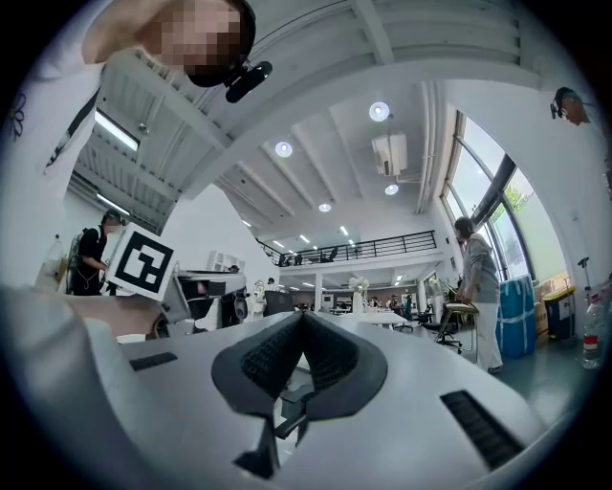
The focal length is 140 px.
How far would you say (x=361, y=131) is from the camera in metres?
3.889

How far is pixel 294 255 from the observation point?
335.01 inches

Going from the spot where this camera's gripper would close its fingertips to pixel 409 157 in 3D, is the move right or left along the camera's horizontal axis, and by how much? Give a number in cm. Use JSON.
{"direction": "right", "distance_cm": 380.3}

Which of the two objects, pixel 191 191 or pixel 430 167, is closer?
pixel 191 191

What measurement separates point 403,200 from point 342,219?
303.7 cm

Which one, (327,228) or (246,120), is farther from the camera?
(327,228)

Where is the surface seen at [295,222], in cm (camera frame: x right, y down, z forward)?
(-61.2, -120.1, 847.0)

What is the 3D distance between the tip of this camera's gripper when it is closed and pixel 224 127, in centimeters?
215.5

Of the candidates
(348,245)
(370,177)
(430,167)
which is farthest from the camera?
(348,245)

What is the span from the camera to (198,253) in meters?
2.867

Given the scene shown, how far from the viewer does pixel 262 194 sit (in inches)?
278.92

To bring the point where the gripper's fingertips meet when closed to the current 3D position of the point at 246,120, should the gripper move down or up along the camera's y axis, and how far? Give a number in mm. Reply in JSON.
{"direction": "up", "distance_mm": 1448}

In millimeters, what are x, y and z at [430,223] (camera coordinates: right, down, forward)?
(5236, -812, 4936)

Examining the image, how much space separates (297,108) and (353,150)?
454.3cm

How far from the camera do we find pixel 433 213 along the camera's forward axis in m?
4.575

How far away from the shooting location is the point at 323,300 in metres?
4.210

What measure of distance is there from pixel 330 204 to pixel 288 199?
90.13 inches

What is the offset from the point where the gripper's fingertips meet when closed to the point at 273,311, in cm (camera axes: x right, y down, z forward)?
(-35.4, 71.7, 139.9)

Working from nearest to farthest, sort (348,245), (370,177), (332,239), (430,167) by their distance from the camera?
(430,167) → (370,177) → (348,245) → (332,239)

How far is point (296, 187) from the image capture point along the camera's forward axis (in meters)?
6.600

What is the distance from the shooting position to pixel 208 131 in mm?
1213

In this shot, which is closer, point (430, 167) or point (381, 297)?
point (430, 167)

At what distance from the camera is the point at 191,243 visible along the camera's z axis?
2.704 meters

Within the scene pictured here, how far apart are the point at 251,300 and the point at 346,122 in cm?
616.9

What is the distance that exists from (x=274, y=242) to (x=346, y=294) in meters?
5.456

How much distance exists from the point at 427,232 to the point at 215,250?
7.463 metres

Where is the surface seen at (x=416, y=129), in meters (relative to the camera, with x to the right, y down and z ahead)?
(3.499, -3.595, 3.194)
